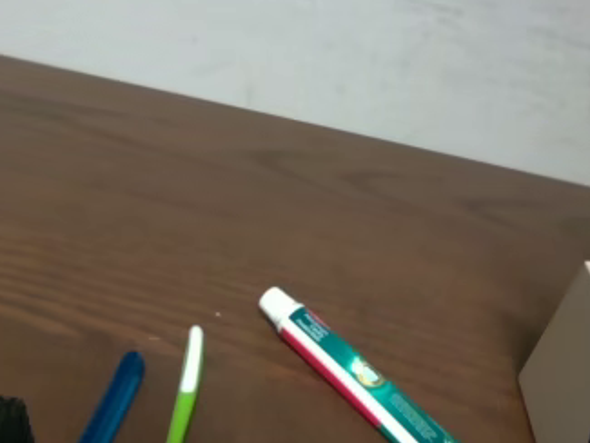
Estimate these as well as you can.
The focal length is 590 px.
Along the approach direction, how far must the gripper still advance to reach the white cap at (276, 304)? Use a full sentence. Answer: Counting only the direction the gripper points, the white cap at (276, 304) is ahead of the jaw tips by 21.4 centimetres.
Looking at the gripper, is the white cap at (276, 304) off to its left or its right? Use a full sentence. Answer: Horizontally, the white cap at (276, 304) is offset from the gripper to the left.
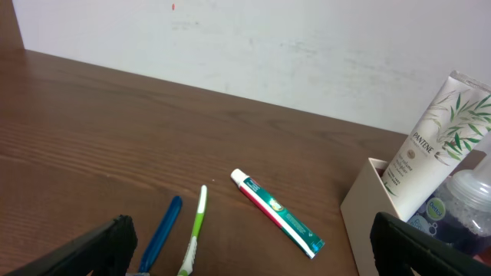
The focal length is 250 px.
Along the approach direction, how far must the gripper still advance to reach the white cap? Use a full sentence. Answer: Counting only the direction the gripper points, the white cap is ahead of the jaw tips by 21.2 centimetres.
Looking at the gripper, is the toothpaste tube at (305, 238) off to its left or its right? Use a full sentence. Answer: Horizontally, the toothpaste tube at (305, 238) is offset from the gripper to the right.
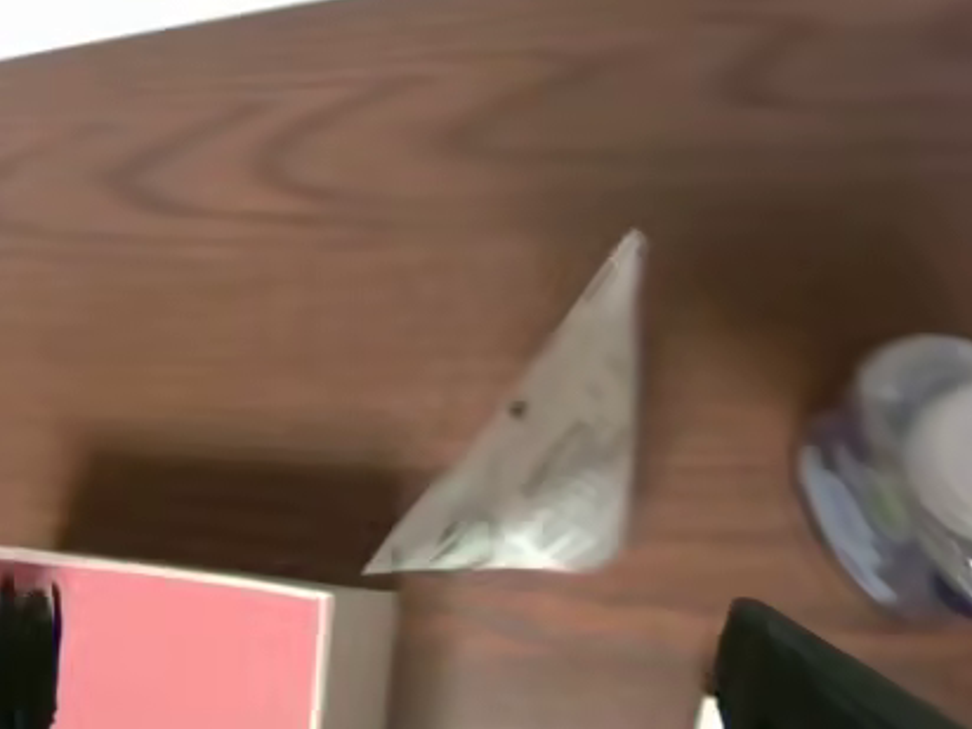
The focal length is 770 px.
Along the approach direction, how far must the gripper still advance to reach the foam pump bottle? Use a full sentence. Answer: Counting only the direction the gripper points, the foam pump bottle is ahead of the jaw tips by 8.3 centimetres.
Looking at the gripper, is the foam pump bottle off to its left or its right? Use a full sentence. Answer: Horizontally, the foam pump bottle is offset from the gripper to the right.
